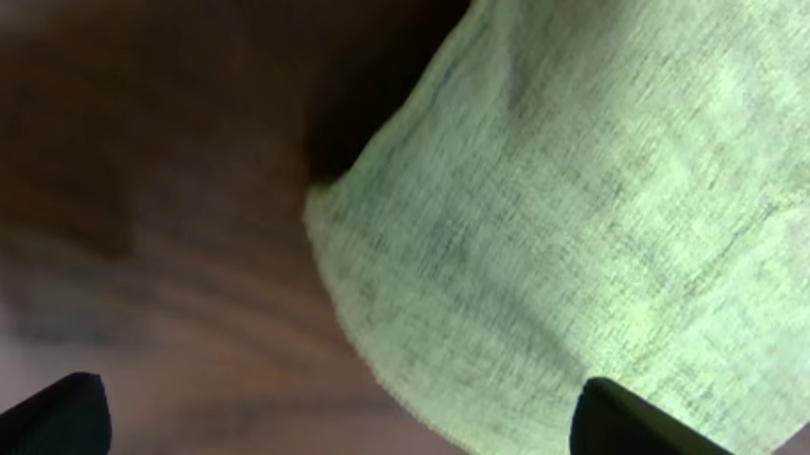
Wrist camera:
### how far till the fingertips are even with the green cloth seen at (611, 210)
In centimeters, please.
7.6cm

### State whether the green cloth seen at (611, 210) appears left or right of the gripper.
right

